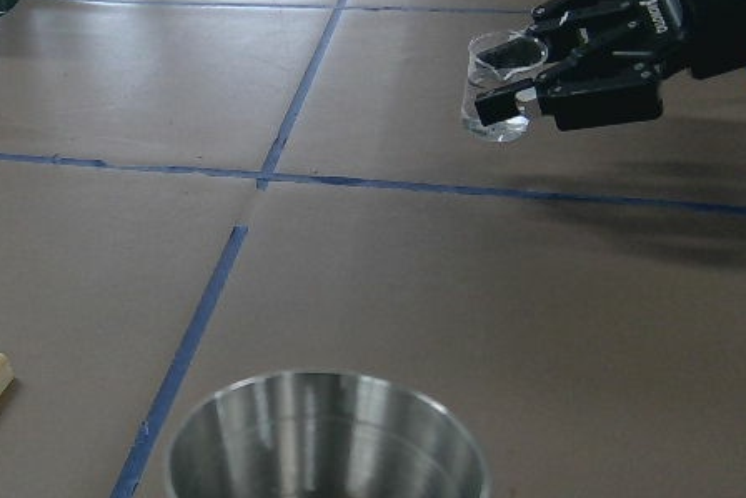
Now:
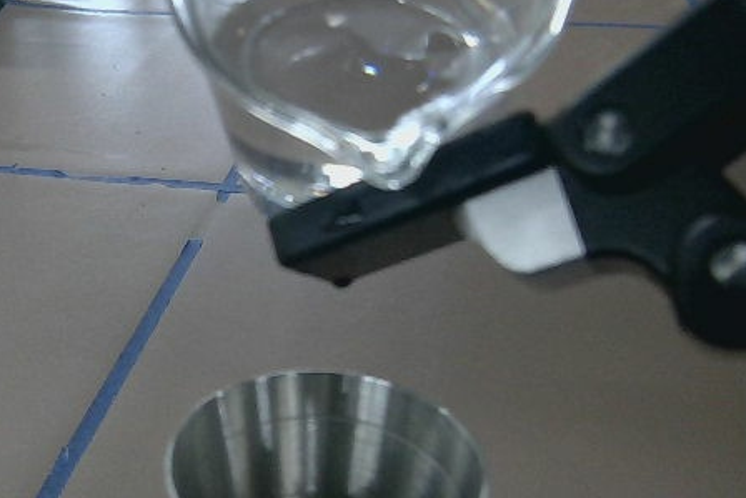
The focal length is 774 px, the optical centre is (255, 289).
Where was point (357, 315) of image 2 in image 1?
[403, 296]
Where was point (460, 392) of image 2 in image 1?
[507, 365]
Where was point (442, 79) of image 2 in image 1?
moved
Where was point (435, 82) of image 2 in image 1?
moved
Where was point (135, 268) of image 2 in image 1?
[187, 254]
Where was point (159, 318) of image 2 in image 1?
[215, 301]
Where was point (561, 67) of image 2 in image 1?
hidden
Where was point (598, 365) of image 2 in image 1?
[633, 339]
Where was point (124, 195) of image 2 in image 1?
[166, 184]
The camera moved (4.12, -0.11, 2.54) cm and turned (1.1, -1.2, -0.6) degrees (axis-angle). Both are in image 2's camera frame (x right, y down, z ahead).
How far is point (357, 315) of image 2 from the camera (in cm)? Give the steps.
Same point in image 1: (403, 296)
Lens distortion: small
Corrected for the turn = (403, 296) rotated by (-1.1, 1.2, 0.6) degrees = (420, 313)
Disparity in x = 420 - 357 = 63 px
Pixels from centre = 420 - 255 = 165 px
Depth = (focal length * move right - pixels from centre * move ahead) / disparity = (774 * 4.12 - 165 * 2.54) / 63 = (3188.88 - 419.1) / 63 = 2769.78 / 63 = 44.0 cm
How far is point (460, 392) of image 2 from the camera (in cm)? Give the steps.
Same point in image 1: (507, 365)
Lens distortion: small
Corrected for the turn = (507, 365) rotated by (-1.1, 1.2, 0.6) degrees = (525, 383)
Disparity in x = 525 - 460 = 65 px
Pixels from centre = 525 - 255 = 270 px
Depth = (focal length * move right - pixels from centre * move ahead) / disparity = (774 * 4.12 - 270 * 2.54) / 65 = (3188.88 - 685.8) / 65 = 2503.08 / 65 = 38.5 cm
